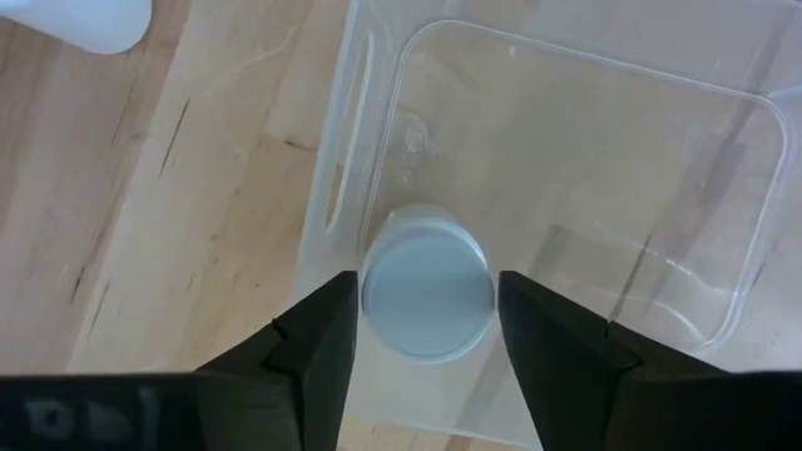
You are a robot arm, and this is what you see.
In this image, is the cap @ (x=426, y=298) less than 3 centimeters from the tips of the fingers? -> yes
